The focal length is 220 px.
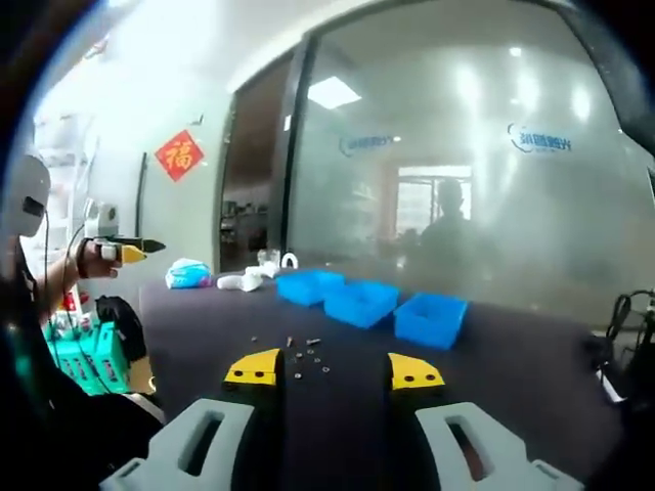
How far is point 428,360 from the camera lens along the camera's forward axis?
0.288 metres

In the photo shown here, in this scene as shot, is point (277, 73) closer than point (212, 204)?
Yes

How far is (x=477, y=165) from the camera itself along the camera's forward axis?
0.525 m

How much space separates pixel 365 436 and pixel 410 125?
82.2 centimetres

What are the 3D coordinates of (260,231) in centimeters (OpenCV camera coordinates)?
(-51.3, -13.4, 133.9)

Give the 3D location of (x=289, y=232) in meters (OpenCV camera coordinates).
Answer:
(-0.244, -0.095, 1.029)

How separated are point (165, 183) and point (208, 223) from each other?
1.703 ft

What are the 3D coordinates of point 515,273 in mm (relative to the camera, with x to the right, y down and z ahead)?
(514, 62, 481)

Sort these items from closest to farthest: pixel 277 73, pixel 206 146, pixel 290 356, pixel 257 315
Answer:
1. pixel 290 356
2. pixel 257 315
3. pixel 277 73
4. pixel 206 146

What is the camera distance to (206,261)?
1.575 meters

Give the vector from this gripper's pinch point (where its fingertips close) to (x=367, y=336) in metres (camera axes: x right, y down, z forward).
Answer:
(0.040, 0.098, 0.246)

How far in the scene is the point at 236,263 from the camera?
1.559 m

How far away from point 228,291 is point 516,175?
90.5 centimetres

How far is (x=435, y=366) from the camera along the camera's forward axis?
0.269 metres

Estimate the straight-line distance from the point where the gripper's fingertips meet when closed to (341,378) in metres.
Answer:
0.165

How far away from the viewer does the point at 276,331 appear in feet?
1.193

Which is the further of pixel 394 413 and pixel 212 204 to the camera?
pixel 212 204

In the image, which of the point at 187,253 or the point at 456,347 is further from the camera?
the point at 187,253

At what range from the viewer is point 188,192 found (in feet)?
4.539

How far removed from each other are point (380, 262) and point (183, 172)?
1634 mm

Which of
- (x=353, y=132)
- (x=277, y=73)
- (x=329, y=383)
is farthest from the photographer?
(x=277, y=73)

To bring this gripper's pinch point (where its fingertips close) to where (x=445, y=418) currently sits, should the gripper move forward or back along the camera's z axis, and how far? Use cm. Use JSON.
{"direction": "back", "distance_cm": 8.0}

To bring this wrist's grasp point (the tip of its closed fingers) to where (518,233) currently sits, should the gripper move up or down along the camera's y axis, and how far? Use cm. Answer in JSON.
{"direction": "up", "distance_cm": 10.9}

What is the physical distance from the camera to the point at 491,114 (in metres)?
0.458

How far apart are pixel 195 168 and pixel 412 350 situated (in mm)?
1868

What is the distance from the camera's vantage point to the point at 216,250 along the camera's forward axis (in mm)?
1629

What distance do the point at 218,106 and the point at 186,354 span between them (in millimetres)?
2006
